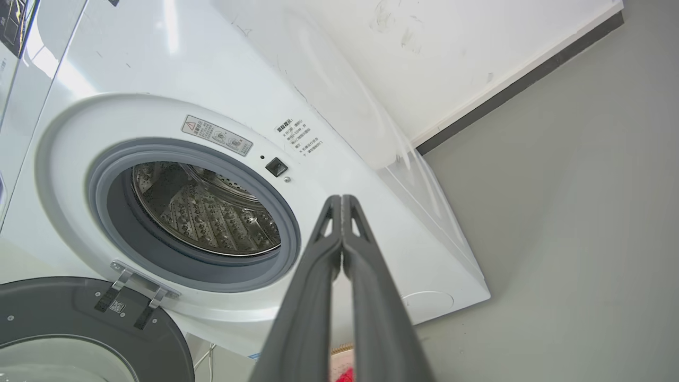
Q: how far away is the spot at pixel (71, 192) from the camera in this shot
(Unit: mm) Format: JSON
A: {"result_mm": 392}
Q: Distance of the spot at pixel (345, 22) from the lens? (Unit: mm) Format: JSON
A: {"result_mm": 751}
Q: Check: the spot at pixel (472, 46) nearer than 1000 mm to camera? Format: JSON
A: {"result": true}
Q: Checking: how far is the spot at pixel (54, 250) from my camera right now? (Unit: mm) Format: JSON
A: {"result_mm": 454}
